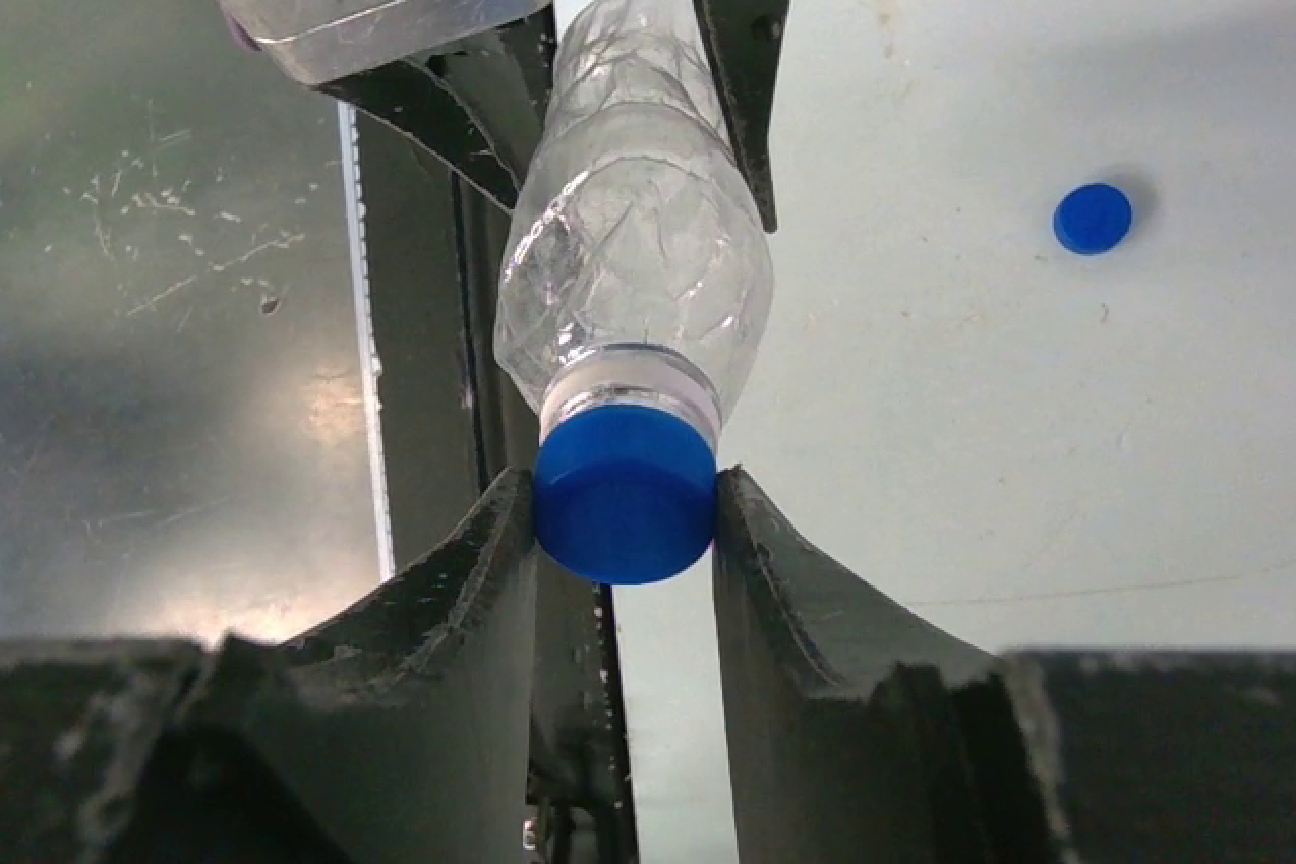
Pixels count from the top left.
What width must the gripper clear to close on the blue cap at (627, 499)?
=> around 27 millimetres
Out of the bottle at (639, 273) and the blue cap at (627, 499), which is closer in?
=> the blue cap
